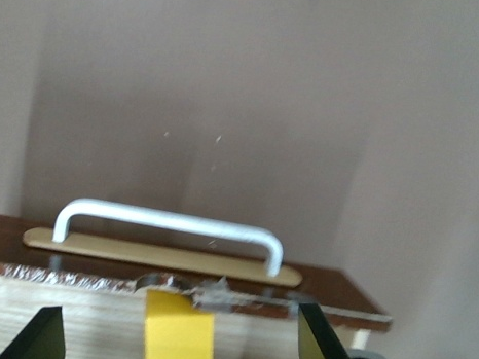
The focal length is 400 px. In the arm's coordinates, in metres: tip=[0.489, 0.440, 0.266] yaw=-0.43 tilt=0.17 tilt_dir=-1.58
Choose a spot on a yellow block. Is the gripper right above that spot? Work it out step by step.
Yellow block: at (179, 330)
Spot straight below the gripper: (176, 156)
Error right in the image ≈ -0.002 m
Error up in the image ≈ -0.081 m
Image right, in the arm's axes = (cos(yaw), sin(yaw)) = (cos(-0.43), sin(-0.43)) = (0.909, -0.417)
Image up, in the arm's axes = (-sin(yaw), cos(yaw)) = (0.417, 0.909)
Move = error right * image right + error up * image up = -0.002 * (0.909, -0.417) + (-0.081) * (0.417, 0.909) = (-0.036, -0.073) m
New position = tip + move = (0.489, 0.440) + (-0.036, -0.073) = (0.453, 0.367) m
Length of the move = sqrt((-0.036)^2 + (-0.073)^2) = 0.081 m
Lined up (within 0.02 m)? 0.081 >= 0.02, so no
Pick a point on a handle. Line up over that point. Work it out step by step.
Handle: at (104, 209)
Spot straight below the gripper: (176, 156)
Error right in the image ≈ -0.051 m
Error up in the image ≈ -0.001 m
Image right, in the arm's axes = (cos(yaw), sin(yaw)) = (cos(-0.43), sin(-0.43)) = (0.909, -0.417)
Image up, in the arm's axes = (-sin(yaw), cos(yaw)) = (0.417, 0.909)
Move = error right * image right + error up * image up = -0.051 * (0.909, -0.417) + (-0.001) * (0.417, 0.909) = (-0.047, 0.020) m
New position = tip + move = (0.489, 0.440) + (-0.047, 0.020) = (0.442, 0.460) m
Length of the move = sqrt((-0.047)^2 + 0.020^2) = 0.051 m
Lined up before the move (within 0.02 m)? 0.051 >= 0.02, so no
